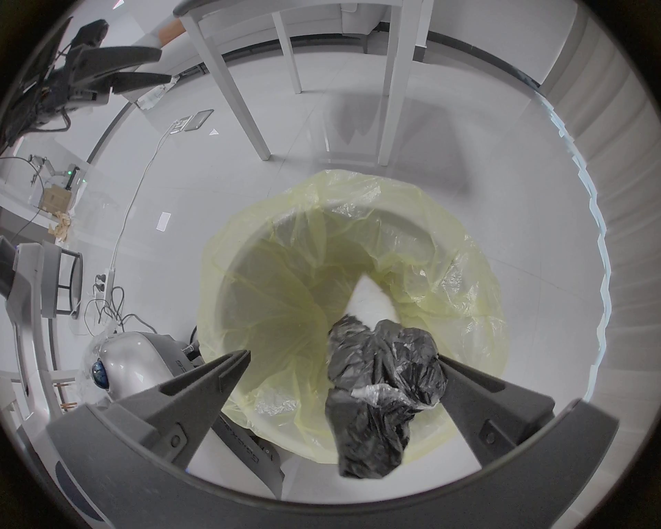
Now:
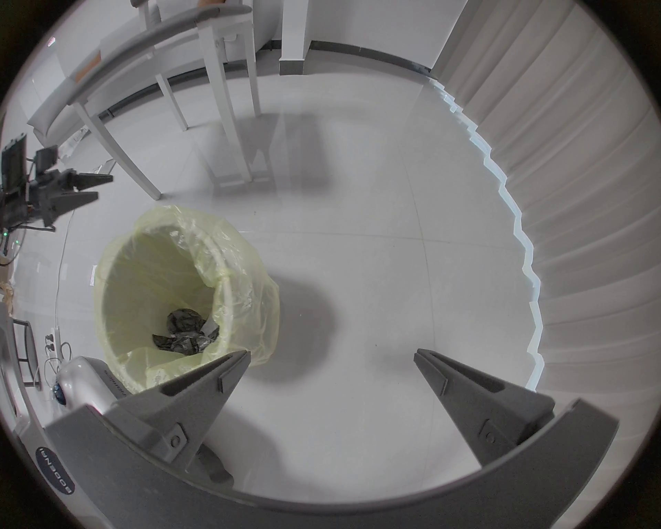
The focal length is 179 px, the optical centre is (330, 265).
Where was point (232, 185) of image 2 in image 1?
[362, 165]
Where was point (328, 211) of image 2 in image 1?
[467, 223]
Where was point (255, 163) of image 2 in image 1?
[389, 146]
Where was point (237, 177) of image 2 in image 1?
[368, 157]
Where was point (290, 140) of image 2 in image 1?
[424, 130]
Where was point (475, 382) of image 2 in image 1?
on the gripper
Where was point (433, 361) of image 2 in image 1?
on the gripper
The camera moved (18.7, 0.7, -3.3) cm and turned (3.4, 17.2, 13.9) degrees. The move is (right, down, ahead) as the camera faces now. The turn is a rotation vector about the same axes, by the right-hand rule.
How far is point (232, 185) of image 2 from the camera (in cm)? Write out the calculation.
In image 1: (362, 165)
Lens distortion: too large to triangulate
Estimated depth ≈ 47.0 cm
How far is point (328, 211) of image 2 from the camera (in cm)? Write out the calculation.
In image 1: (467, 223)
Lens distortion: too large to triangulate
Estimated depth ≈ 48.6 cm
